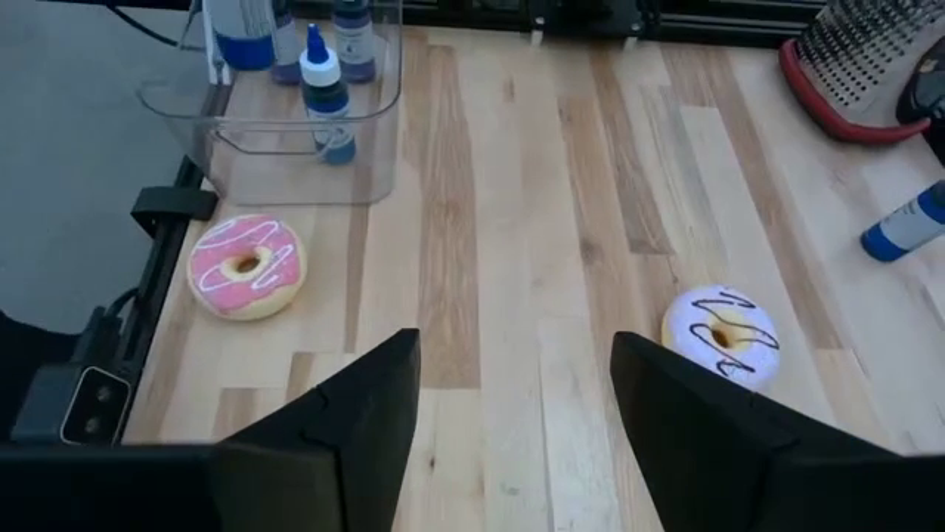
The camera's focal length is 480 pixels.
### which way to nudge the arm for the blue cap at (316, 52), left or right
left

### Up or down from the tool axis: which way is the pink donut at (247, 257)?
down

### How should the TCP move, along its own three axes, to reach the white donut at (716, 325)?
right by 16.9 cm, then down by 10.6 cm, then forward by 21.8 cm

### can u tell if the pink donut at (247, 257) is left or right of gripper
left

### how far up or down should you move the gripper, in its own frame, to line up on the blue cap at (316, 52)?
up by 8.2 cm

